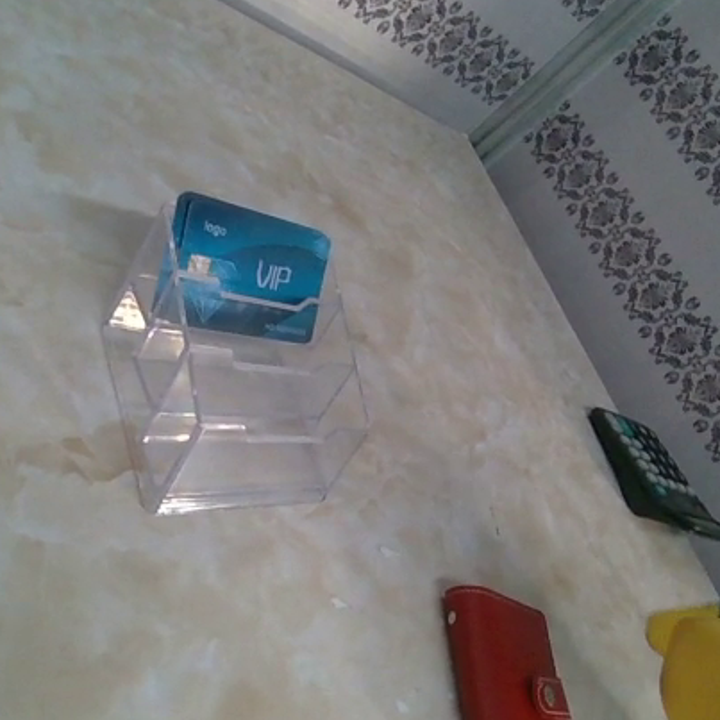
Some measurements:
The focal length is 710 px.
Which way and how far, on each of its three axes, should the hand travel to reach the red card holder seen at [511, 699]? Round it.
Answer: Right: 10 cm, then down: 22 cm, then forward: 18 cm.
right shift needed to reach the blue VIP card?
Answer: No.
What's the camera depth reading for the blue VIP card? Round it.
Answer: About 33 cm.
